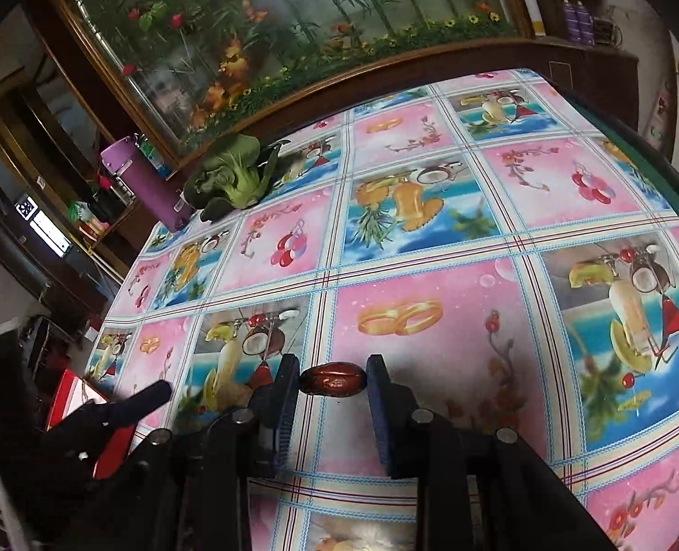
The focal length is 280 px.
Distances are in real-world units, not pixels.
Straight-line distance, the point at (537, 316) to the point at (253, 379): 0.184 m.
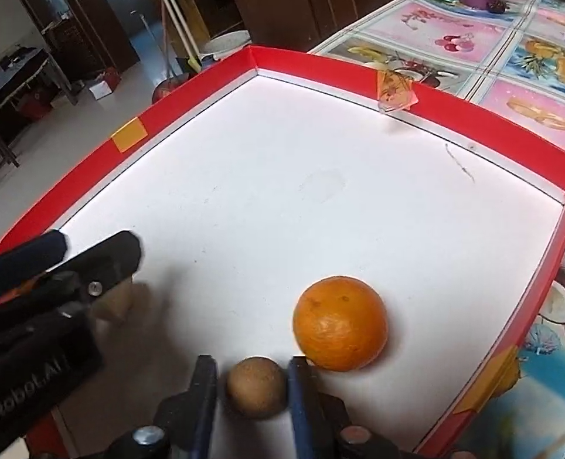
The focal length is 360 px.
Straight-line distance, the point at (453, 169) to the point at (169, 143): 0.187 m.
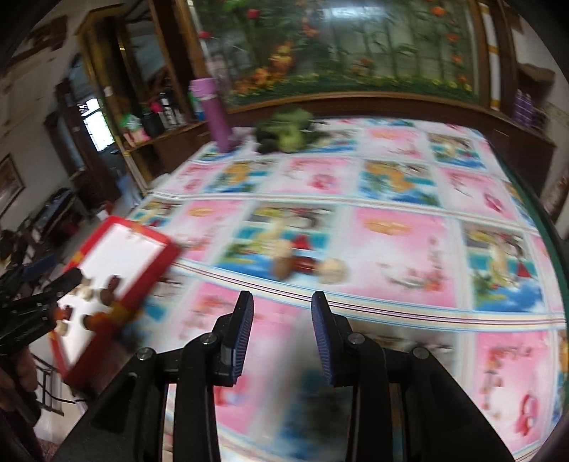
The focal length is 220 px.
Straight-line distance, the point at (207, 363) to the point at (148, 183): 2.295 m.
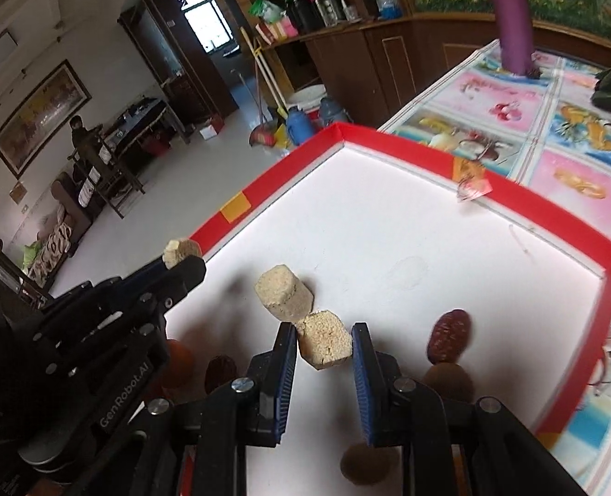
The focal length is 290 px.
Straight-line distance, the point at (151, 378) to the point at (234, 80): 4.487 m.
